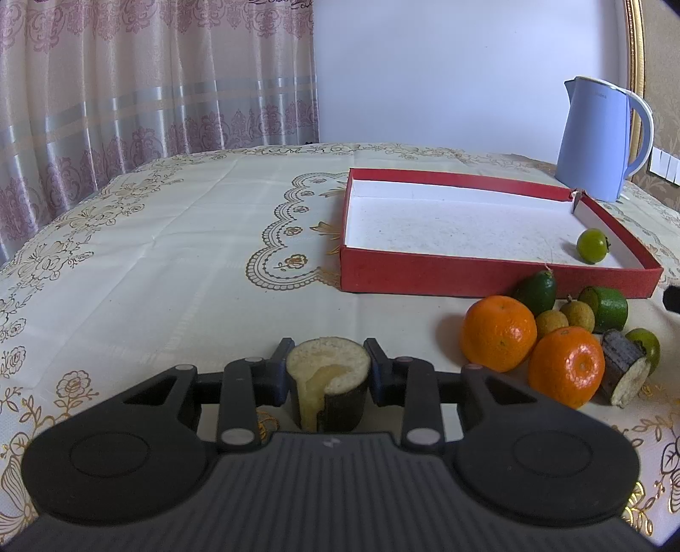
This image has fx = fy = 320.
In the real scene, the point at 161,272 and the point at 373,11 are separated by 125 cm, point to point.
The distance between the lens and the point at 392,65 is 103 cm.
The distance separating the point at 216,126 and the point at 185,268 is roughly 80 cm.
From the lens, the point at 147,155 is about 72 cm away.
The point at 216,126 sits 87 cm from the camera.
